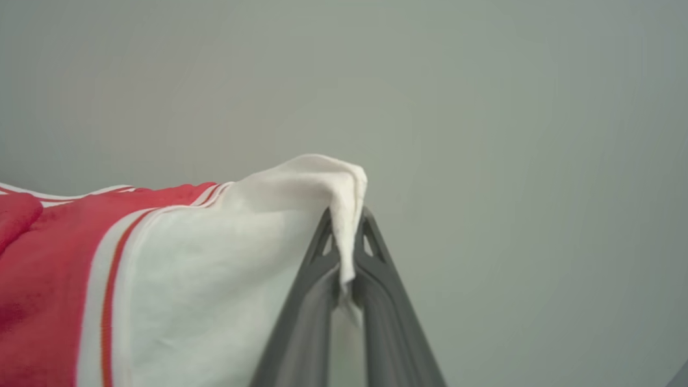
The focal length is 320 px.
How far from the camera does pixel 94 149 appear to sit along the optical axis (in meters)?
0.254

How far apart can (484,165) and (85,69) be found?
34.0cm

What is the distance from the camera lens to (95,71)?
0.779 ft

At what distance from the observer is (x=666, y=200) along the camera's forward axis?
11.93 inches

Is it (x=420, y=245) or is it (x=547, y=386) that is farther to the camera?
(x=547, y=386)

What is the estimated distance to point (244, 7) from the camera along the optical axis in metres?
0.235

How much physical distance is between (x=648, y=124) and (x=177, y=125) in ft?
1.353

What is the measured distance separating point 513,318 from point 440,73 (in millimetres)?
258

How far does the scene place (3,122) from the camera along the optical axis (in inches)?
9.62

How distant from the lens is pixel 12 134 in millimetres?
248

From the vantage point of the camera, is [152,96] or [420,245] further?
[420,245]

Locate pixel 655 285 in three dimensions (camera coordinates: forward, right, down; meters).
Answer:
(0.326, 0.324, 0.096)

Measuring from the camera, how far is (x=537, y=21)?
255mm

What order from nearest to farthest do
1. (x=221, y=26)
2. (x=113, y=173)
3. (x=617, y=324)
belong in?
(x=221, y=26) → (x=113, y=173) → (x=617, y=324)

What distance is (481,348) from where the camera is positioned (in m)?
0.343

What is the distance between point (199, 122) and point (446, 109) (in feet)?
0.675

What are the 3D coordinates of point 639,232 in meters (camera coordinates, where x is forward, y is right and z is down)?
(0.309, 0.290, 0.038)

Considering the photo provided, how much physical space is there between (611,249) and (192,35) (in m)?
0.425

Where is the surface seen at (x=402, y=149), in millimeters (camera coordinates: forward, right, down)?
(271, 50, -38)

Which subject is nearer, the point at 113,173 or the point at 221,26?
the point at 221,26

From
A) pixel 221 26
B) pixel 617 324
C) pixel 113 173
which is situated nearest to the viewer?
pixel 221 26

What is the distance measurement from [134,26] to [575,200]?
1.329 feet

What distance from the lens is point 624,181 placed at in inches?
11.62
